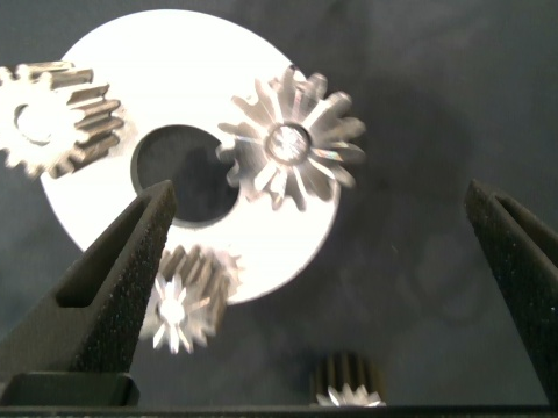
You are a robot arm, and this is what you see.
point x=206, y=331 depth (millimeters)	177
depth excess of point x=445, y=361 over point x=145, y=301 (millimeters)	111
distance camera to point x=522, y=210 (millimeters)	104
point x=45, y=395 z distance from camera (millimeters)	59
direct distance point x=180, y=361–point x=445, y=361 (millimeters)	154
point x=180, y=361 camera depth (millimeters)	226
